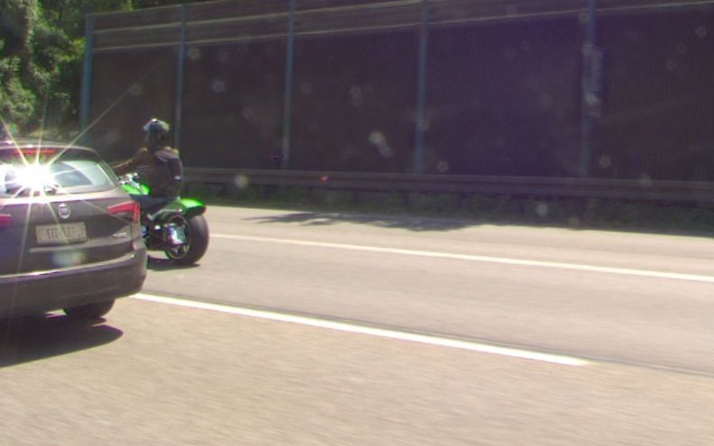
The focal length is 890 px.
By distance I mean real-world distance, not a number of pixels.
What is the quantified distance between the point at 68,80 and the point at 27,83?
252 centimetres

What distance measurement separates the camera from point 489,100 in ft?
57.8

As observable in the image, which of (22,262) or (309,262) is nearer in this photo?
(22,262)

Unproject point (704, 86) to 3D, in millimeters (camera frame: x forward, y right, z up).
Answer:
(14584, 6050, 2260)

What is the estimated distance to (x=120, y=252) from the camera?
6630mm

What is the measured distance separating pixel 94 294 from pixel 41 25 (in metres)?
46.6

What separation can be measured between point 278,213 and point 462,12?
542 cm

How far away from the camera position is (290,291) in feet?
29.5

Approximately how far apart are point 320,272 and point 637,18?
8592 millimetres

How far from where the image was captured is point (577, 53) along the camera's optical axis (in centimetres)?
1627

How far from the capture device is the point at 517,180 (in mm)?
15731

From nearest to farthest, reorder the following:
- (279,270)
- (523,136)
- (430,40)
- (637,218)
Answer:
(279,270) < (637,218) < (523,136) < (430,40)

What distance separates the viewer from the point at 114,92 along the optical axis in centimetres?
2599

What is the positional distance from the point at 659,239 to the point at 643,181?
305 cm

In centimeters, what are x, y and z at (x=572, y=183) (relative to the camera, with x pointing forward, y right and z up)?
(1499, 372, 64)

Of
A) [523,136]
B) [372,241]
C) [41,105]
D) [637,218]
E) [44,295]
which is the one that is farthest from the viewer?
[41,105]

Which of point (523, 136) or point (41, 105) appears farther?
point (41, 105)

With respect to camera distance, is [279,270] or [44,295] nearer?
[44,295]

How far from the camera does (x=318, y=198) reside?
1953 cm

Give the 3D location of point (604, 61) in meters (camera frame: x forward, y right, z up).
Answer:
(15.72, 4.56, 2.84)

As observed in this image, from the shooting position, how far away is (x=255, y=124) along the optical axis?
2222 cm

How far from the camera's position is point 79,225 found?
640cm

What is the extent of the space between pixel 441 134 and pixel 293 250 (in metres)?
7.25
